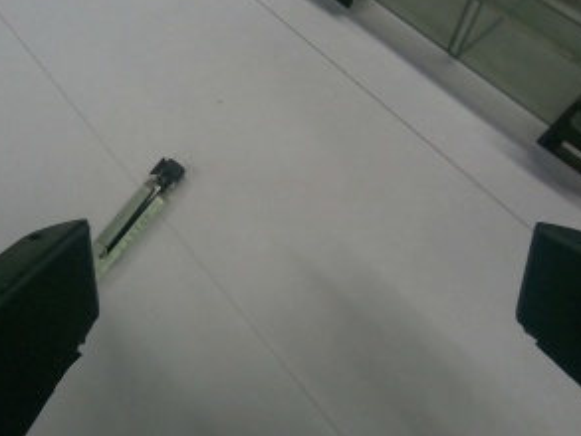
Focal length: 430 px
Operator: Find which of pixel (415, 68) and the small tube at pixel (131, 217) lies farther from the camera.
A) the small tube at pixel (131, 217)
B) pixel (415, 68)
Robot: B) pixel (415, 68)
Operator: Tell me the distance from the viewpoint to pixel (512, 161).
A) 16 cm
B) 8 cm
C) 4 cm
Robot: A) 16 cm
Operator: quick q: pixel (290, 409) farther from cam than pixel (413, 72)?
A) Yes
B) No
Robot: B) No
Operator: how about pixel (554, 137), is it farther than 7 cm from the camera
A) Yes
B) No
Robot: A) Yes
